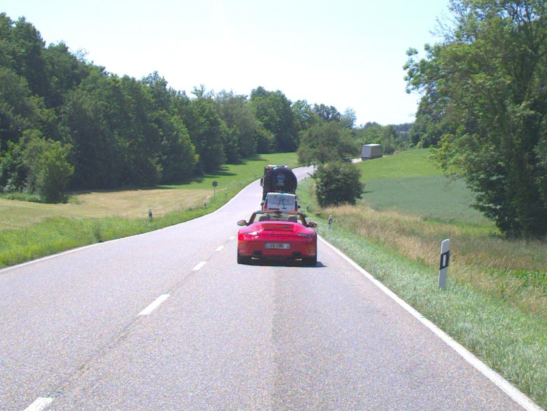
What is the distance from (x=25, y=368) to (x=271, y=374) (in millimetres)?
2169

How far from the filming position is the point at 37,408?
10.8m

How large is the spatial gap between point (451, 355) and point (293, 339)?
2.06 meters

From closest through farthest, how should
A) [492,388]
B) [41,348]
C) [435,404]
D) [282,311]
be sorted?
1. [435,404]
2. [492,388]
3. [41,348]
4. [282,311]

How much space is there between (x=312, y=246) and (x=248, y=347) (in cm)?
1770

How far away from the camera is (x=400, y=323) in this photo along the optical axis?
18.9 m

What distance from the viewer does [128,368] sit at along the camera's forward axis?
13.3 meters

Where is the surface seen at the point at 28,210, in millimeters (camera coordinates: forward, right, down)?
(53985, -8825, 180)

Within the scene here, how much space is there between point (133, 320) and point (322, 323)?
2.31 m

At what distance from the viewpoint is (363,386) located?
1220cm

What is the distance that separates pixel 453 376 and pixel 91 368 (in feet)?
10.5

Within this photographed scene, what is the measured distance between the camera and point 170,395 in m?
11.6

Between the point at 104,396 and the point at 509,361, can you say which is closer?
the point at 104,396

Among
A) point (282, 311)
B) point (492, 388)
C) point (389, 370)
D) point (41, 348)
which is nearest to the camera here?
point (492, 388)

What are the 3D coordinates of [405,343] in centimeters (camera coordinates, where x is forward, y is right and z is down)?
(1603, 142, 147)

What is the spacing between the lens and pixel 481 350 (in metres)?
15.4

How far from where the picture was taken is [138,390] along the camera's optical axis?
38.9 feet

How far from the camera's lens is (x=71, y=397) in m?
11.4

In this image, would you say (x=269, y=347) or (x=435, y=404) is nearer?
(x=435, y=404)

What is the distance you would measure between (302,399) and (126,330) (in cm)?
597

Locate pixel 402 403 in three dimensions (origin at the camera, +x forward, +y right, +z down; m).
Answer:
(11.31, 0.98, 1.49)

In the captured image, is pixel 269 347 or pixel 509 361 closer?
pixel 509 361

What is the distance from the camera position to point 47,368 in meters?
13.2
